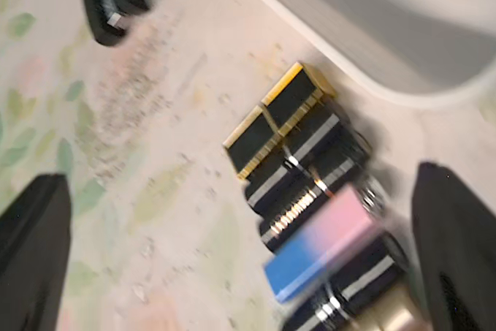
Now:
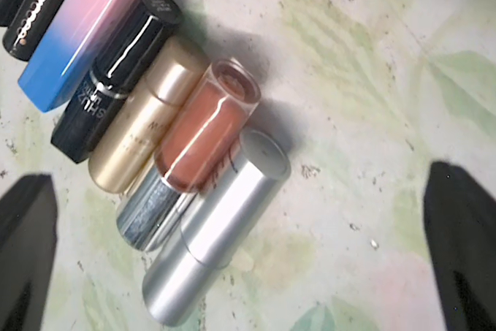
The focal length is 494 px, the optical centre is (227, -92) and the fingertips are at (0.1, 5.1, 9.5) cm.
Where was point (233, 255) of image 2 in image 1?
out of view
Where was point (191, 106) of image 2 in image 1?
out of view
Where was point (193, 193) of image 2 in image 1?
out of view
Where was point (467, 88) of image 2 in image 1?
out of view
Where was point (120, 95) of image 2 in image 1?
[347, 316]
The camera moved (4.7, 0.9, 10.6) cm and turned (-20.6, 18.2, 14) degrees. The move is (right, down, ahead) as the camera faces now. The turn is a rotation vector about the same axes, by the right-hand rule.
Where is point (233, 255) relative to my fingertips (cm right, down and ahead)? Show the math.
Same point in image 1: out of view, so can't triangulate
Depth ≈ 20.1 cm
Right of the camera ≈ 0.2 cm
Down from the camera ≈ 13.2 cm
Offset = (right, down, depth) - fingertips = (0.2, 13.2, 20.1) - (0.1, 5.1, 9.5) = (0.1, 8.1, 10.6) cm
Between the fingers? no
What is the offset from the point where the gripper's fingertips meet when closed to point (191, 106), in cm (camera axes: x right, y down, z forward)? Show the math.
Same point in image 1: out of view, so can't triangulate
Depth ≈ 18.7 cm
Right of the camera ≈ -1.4 cm
Down from the camera ≈ 7.0 cm
Offset = (right, down, depth) - fingertips = (-1.4, 7.0, 18.7) - (0.1, 5.1, 9.5) = (-1.5, 1.9, 9.2) cm
Between the fingers? no
